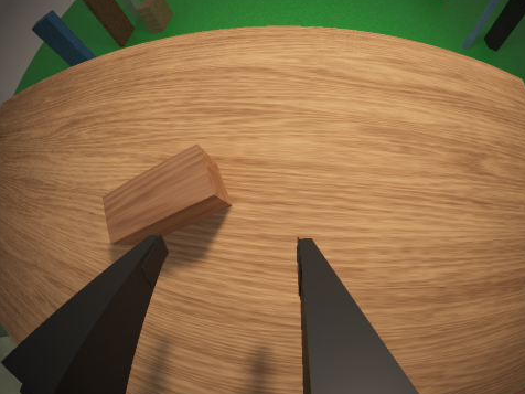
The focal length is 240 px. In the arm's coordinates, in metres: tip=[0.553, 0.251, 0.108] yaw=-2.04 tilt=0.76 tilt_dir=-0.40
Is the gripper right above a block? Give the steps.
Block: at (165, 198)
Where the gripper would land if lowered straight down: (254, 246)
Gap right in the image ~ -0.053 m
Gap up in the image ~ 0.030 m
Image right, in the arm's axes = (cos(yaw), sin(yaw)) = (cos(-2.04), sin(-2.04)) = (-0.452, -0.892)
Image up, in the arm's axes = (-sin(yaw), cos(yaw)) = (0.892, -0.452)
Move = gap right * image right + gap up * image up = -0.053 * (-0.452, -0.892) + 0.030 * (0.892, -0.452) = (0.051, 0.034) m
Goal = tip + move = (0.553, 0.251) + (0.051, 0.034) = (0.604, 0.285) m
Distance to move = sqrt(0.051**2 + 0.034**2) = 0.061 m
Lined up (within 0.02 m)? 0.061 >= 0.02, so no
